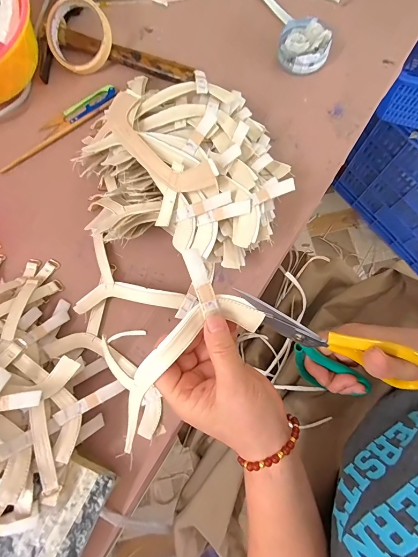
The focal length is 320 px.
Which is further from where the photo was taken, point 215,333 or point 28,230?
point 28,230

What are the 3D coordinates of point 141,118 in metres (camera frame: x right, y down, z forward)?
(-0.078, -0.185, 0.364)

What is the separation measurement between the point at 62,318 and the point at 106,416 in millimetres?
125

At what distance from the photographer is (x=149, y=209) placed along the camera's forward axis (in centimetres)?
34.9

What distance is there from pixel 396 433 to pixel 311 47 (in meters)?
0.47

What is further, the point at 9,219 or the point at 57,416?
the point at 9,219

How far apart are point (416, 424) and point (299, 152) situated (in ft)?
1.11

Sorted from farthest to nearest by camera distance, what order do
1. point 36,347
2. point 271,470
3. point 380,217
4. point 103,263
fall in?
1. point 380,217
2. point 103,263
3. point 36,347
4. point 271,470

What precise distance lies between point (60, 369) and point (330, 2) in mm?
630

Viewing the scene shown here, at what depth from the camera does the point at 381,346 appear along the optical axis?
250 millimetres

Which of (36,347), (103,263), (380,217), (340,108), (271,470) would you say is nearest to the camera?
(271,470)

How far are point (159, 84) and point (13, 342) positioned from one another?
0.39 metres

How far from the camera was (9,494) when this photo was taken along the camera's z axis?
269mm

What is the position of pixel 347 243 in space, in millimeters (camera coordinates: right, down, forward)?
(489, -124, 1113)

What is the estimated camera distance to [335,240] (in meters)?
1.12

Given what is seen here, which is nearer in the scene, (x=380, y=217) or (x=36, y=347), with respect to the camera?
(x=36, y=347)

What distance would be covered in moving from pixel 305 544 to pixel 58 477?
0.752ft

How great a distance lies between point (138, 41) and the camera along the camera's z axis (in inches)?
18.84

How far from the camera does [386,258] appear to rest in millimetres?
1094

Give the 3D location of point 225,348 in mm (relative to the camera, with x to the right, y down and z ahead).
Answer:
(12, 53, 237)

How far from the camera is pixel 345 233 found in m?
1.13

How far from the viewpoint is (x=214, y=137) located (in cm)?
36.5

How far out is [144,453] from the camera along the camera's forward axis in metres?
0.35
